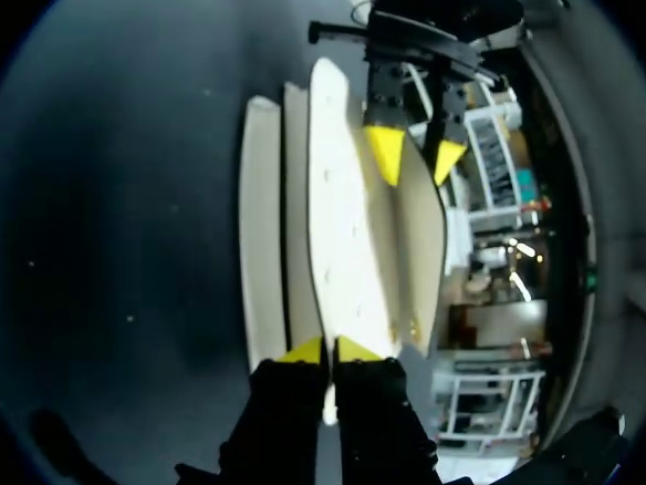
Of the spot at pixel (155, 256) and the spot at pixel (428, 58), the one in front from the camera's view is the spot at pixel (155, 256).
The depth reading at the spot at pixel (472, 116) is 2.059m.
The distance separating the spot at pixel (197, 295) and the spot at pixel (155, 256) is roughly 0.029m.
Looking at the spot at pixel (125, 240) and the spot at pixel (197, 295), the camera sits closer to the spot at pixel (125, 240).
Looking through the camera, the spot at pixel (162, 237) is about 0.092m away.
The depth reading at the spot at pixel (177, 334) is 0.089m.
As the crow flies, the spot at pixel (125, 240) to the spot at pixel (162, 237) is 0.019m.
